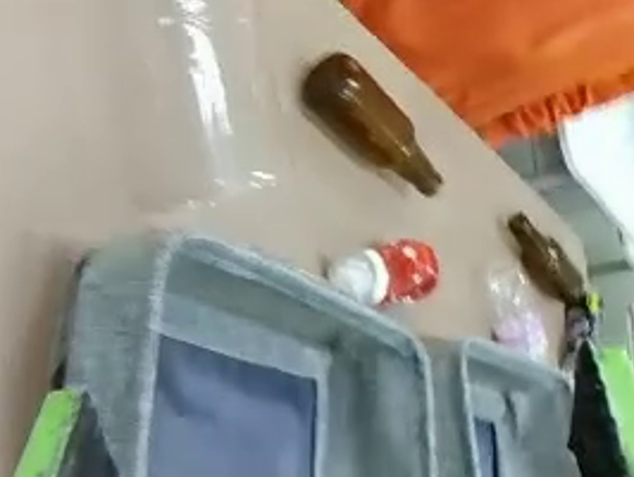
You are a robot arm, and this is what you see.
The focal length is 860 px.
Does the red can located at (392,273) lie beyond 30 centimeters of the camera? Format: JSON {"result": true}
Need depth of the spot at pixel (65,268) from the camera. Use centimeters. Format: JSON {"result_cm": 46.0}
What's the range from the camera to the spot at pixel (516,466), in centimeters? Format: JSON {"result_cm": 90.1}
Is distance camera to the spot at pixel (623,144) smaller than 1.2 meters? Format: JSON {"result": false}
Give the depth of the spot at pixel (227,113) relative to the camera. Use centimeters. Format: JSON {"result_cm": 61.3}
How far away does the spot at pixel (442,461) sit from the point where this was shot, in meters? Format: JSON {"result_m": 0.650}
